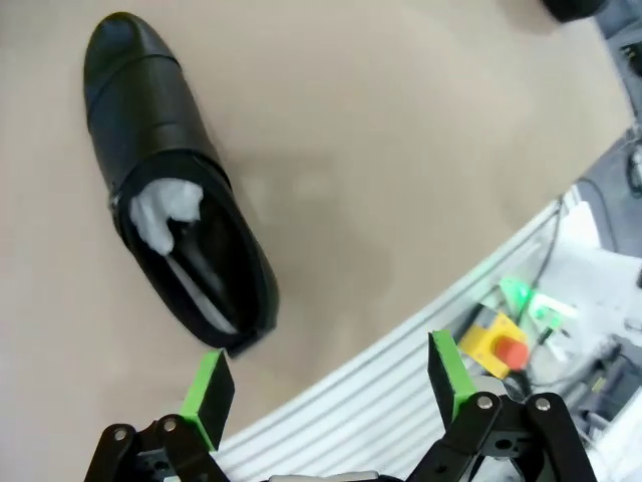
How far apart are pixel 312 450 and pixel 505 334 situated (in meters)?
0.318

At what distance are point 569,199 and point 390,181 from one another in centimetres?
41.3

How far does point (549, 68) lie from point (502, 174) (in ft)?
0.519

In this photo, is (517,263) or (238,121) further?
(517,263)

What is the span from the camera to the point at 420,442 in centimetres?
51.1

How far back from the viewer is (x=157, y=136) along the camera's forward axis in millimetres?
179

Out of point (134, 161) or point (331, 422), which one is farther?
point (331, 422)

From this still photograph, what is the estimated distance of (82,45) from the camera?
0.752ft

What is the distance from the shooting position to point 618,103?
363mm

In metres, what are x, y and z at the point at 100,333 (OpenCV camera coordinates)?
(-0.190, 0.074, 0.265)

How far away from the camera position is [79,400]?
266mm

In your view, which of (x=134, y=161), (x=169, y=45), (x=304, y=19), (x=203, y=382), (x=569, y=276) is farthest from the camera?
(x=569, y=276)

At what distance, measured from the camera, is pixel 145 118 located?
0.186 m

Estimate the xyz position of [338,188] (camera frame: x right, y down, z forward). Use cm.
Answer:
(1.2, -4.8, 29.4)

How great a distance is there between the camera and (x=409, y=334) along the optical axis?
0.476 metres

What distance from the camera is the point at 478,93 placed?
1.024 ft

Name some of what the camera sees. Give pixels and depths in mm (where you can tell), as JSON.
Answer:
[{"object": "yellow-and-red button box", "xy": [497, 346], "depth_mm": 436}, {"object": "glossy black shoe", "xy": [166, 181]}]

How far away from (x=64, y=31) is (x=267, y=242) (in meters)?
0.271
